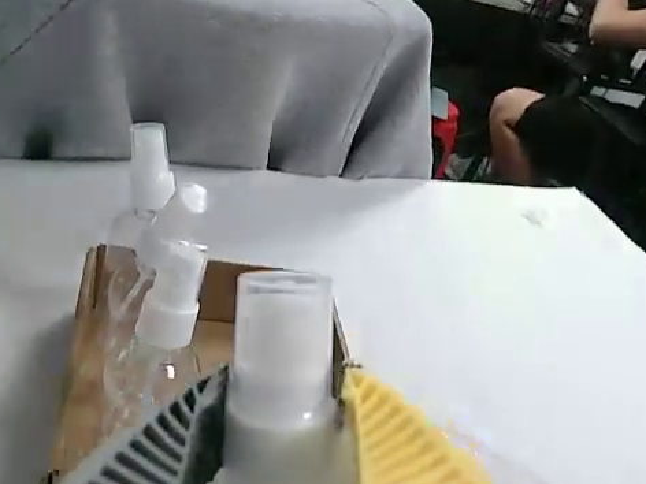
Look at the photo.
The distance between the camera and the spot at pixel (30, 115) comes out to 19.3 inches.
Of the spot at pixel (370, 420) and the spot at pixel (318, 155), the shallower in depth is the spot at pixel (370, 420).
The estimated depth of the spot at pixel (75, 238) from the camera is 18.4 inches.
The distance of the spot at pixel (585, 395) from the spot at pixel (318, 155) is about 12.8 inches.
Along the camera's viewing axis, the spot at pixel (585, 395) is 19.5 inches out.
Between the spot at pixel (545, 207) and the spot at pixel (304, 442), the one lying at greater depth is the spot at pixel (545, 207).
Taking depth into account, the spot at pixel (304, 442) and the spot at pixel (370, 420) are 0.7 inches apart.
